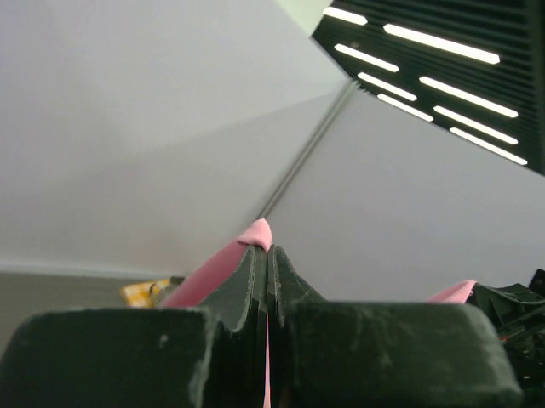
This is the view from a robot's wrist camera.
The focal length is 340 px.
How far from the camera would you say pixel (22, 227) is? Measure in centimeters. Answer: 83.1 cm.
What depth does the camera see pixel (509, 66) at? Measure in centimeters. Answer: 226.3 cm.
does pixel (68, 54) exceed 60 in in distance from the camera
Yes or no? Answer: No.
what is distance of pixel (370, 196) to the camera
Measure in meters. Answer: 1.072 m.
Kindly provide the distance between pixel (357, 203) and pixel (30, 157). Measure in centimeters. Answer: 89.9 cm.
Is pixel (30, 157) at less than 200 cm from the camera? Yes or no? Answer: Yes.
